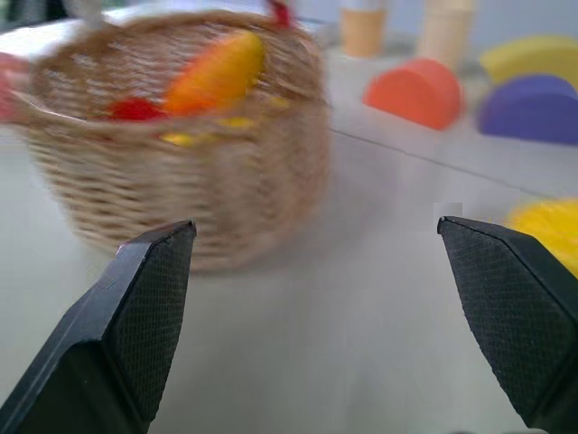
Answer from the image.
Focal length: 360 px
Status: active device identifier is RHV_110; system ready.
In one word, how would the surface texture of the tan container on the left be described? Woven
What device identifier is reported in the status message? The reported device identifier is RHV_110.
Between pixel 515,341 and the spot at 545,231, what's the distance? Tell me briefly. I'd say 15.1 cm.
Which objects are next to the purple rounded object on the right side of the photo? An orange-red rounded object and a yellow curved object are next to the purple one.
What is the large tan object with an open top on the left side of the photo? It is a basket.
